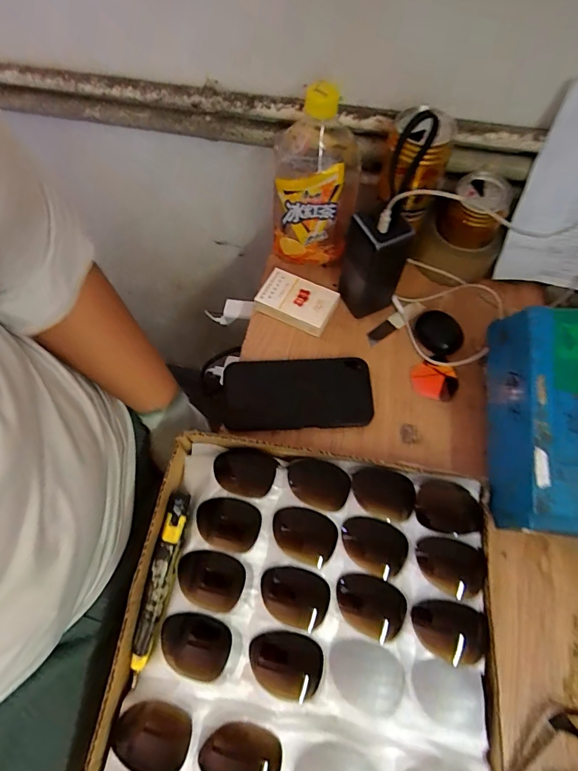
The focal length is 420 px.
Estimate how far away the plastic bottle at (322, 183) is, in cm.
48.5
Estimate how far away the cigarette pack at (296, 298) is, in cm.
52.8
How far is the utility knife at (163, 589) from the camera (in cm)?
36.8
